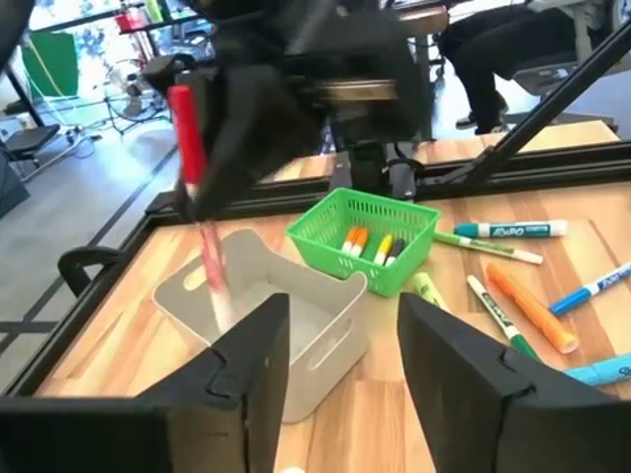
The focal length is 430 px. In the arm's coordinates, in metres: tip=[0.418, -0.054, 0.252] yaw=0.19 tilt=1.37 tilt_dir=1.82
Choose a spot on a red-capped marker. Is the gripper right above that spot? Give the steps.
Red-capped marker: at (188, 132)
Where the gripper would land: below the image
Error right in the image ≈ -0.064 m
Error up in the image ≈ 0.120 m
Image right, in the arm's axes = (cos(yaw), sin(yaw)) = (cos(0.19), sin(0.19)) = (0.982, 0.189)
Image up, in the arm's axes = (-sin(yaw), cos(yaw)) = (-0.189, 0.982)
Move = error right * image right + error up * image up = -0.064 * (0.982, 0.189) + 0.120 * (-0.189, 0.982) = (-0.086, 0.106) m
New position = tip + move = (0.418, -0.054) + (-0.086, 0.106) = (0.332, 0.052) m
Distance to move = sqrt((-0.086)^2 + 0.106^2) = 0.136 m
Lined up (within 0.02 m)? 0.136 >= 0.02, so no
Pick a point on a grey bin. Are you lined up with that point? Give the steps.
Grey bin: at (325, 358)
Where the gripper would land: below the image
Error right in the image ≈ -0.046 m
Error up in the image ≈ 0.167 m
Image right, in the arm's axes = (cos(yaw), sin(yaw)) = (cos(0.19), sin(0.19)) = (0.982, 0.189)
Image up, in the arm's axes = (-sin(yaw), cos(yaw)) = (-0.189, 0.982)
Move = error right * image right + error up * image up = -0.046 * (0.982, 0.189) + 0.167 * (-0.189, 0.982) = (-0.077, 0.155) m
New position = tip + move = (0.418, -0.054) + (-0.077, 0.155) = (0.341, 0.101) m
Distance to move = sqrt((-0.077)^2 + 0.155^2) = 0.173 m
Lined up (within 0.02 m)? 0.173 >= 0.02, so no
